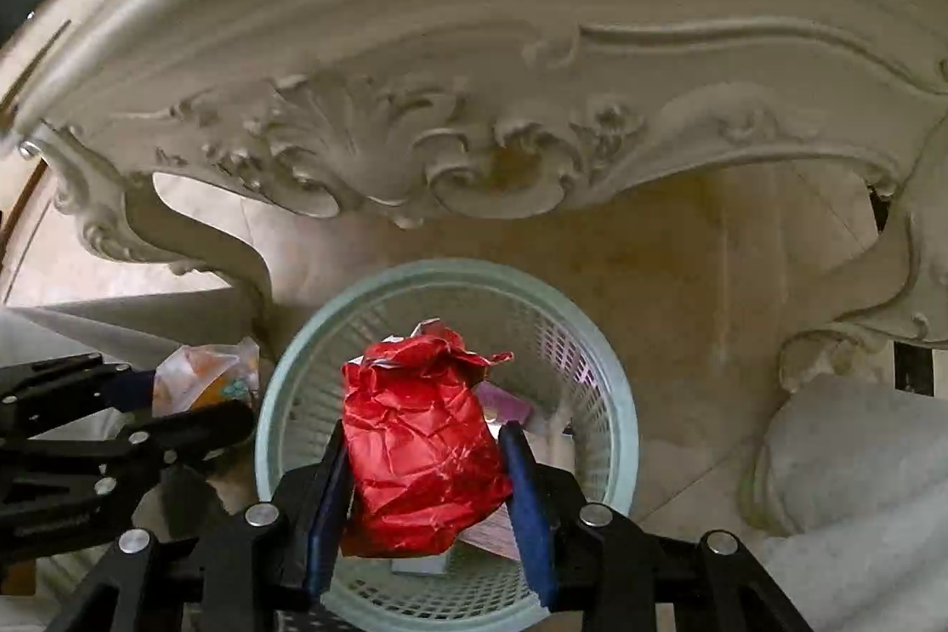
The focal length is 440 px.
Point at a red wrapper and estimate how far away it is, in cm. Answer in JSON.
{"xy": [428, 471], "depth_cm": 9.8}
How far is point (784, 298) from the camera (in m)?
0.393
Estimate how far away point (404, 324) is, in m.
0.335
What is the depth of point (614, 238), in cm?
49.4
